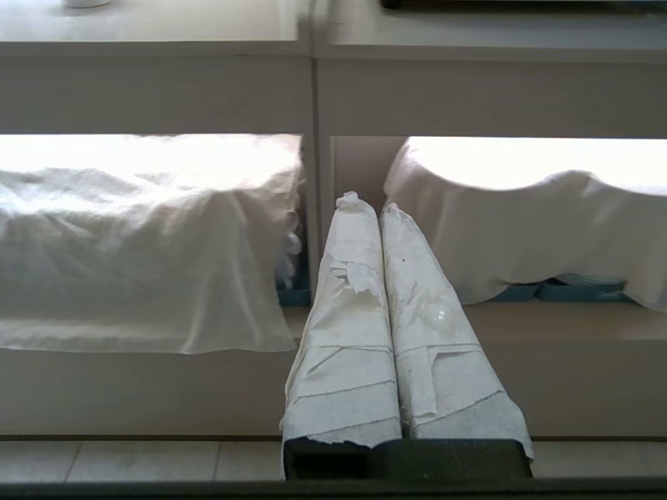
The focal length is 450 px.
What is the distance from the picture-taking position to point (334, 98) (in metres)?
0.498

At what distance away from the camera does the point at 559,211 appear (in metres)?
0.730

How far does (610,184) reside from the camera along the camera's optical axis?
69.9cm

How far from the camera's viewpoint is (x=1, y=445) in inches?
41.72

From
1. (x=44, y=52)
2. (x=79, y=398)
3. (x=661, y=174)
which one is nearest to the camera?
(x=44, y=52)

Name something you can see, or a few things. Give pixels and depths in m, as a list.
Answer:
- white cloths (101, 230): 0.765 m

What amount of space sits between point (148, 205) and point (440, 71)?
0.528 meters

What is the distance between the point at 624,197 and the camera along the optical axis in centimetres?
69.5

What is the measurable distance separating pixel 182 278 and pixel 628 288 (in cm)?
79.0

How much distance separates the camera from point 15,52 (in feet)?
1.510

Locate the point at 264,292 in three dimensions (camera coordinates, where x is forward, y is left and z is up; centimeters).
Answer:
(78.3, 11.9, -7.3)

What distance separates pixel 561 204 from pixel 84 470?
1.138m

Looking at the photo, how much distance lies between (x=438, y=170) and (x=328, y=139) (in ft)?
0.867

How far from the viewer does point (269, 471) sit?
3.353 feet

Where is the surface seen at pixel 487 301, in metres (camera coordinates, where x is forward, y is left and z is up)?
(0.845, -0.290, -0.096)

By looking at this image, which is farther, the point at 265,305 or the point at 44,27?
the point at 265,305

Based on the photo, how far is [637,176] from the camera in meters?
0.712

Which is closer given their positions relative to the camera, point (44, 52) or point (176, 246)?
point (44, 52)
